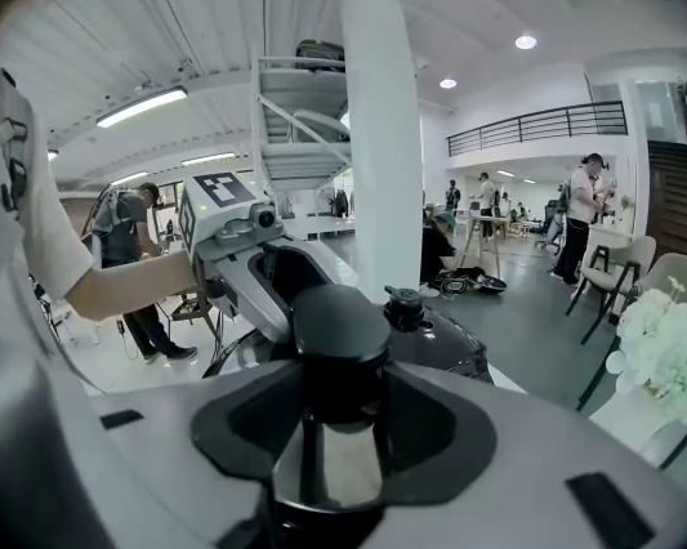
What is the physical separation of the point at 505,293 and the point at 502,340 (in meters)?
0.839

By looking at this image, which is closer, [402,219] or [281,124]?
[402,219]

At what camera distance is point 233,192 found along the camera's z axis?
0.575 ft

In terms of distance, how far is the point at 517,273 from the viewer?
6.828ft

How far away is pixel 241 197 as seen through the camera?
0.583 feet

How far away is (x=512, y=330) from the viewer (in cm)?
117.4

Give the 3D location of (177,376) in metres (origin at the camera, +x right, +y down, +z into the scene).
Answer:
(-1.400, 0.874, 1.240)

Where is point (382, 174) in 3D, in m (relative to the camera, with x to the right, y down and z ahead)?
(0.154, -0.398, 0.715)

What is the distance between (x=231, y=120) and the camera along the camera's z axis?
2598 mm

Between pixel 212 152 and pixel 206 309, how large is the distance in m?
3.986

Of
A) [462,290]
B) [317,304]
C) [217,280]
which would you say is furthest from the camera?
[462,290]

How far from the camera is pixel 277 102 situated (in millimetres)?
963

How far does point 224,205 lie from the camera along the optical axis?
0.523 feet

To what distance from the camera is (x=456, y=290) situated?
1751 mm

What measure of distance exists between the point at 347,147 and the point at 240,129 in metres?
3.717

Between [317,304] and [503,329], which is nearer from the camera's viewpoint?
[317,304]

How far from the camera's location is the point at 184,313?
1.549 m

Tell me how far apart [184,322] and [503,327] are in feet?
10.864

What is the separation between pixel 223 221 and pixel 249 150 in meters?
5.317

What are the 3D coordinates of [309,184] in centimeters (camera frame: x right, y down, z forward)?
(-38.8, -103.5, 210.7)

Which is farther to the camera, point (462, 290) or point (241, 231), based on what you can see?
point (462, 290)

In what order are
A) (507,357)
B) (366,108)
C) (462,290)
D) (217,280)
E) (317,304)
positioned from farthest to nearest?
(462,290) > (507,357) > (366,108) > (217,280) > (317,304)

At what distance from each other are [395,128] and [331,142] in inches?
16.81
